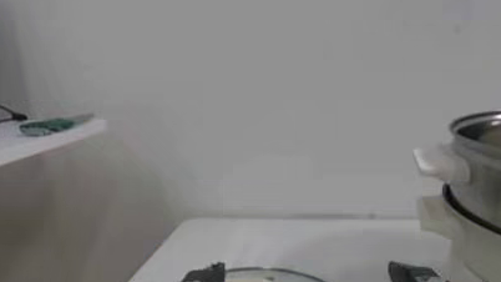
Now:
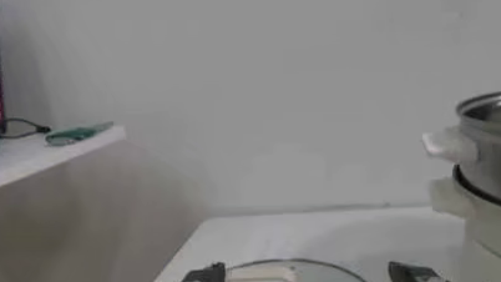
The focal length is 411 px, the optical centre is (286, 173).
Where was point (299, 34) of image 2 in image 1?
[293, 37]
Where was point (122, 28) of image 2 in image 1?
[110, 17]
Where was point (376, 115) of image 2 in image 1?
[366, 125]
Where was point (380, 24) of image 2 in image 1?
[376, 33]
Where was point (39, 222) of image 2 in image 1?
[10, 213]
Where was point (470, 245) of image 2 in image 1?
[455, 267]
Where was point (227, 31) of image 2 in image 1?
[219, 29]
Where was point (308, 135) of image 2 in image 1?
[295, 141]
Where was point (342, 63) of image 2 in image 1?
[334, 69]
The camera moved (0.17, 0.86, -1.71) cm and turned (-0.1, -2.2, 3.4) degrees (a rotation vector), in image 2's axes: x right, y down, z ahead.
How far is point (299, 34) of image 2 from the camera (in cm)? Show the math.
Match in image 1: (293, 37)
Lens distortion: small
Corrected for the turn = (293, 37) rotated by (0.1, 2.2, -3.4) degrees = (301, 35)
Disparity in x = 301 - 299 = 2 px, too small to triangulate
Depth by eye ≈ 70.0 cm
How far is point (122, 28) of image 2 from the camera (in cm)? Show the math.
Match in image 1: (110, 17)
Lens distortion: small
Corrected for the turn = (110, 17) rotated by (0.1, 2.2, -3.4) degrees = (120, 29)
Disparity in x = 120 - 122 = -2 px, too small to triangulate
Depth by eye ≈ 74.3 cm
